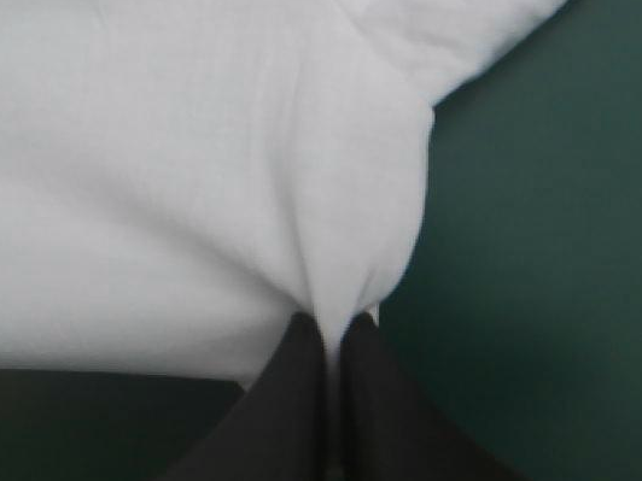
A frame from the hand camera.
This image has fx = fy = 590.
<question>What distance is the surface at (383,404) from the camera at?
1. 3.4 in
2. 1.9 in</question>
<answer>1</answer>
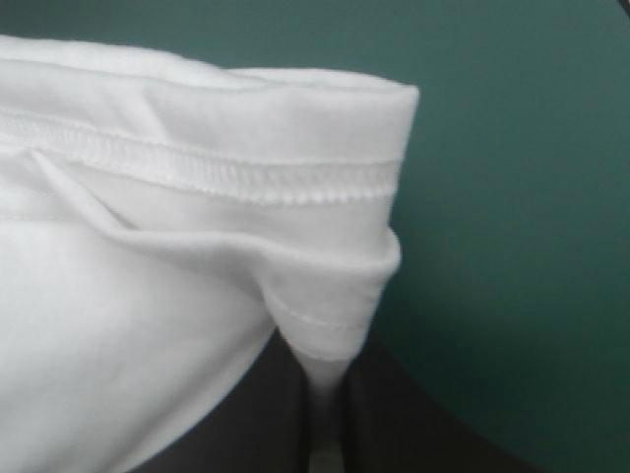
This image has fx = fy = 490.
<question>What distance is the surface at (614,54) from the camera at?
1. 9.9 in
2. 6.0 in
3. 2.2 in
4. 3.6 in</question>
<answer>2</answer>
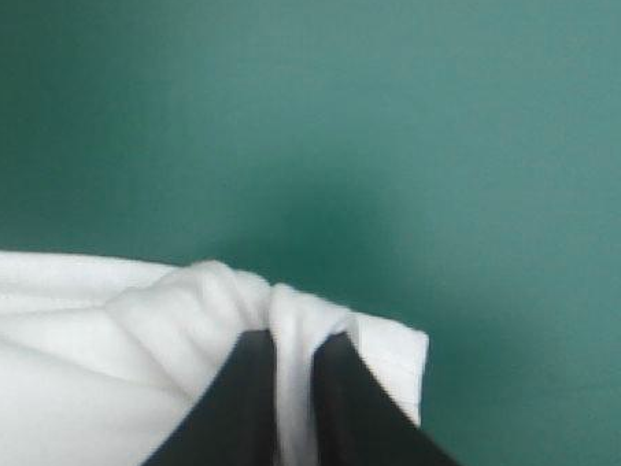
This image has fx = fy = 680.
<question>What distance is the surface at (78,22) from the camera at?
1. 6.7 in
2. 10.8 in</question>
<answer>1</answer>
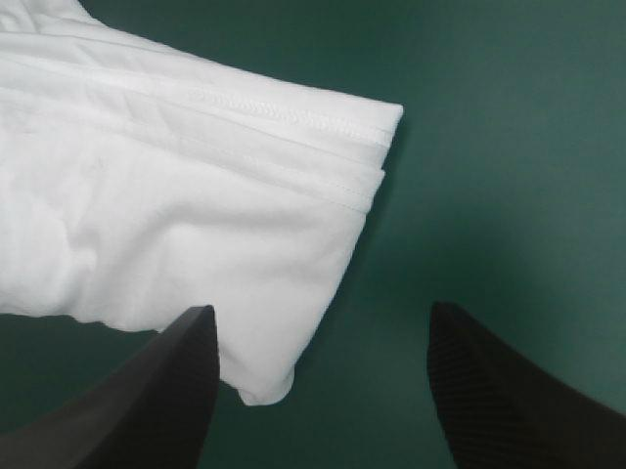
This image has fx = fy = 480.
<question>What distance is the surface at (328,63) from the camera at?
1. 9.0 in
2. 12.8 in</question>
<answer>1</answer>
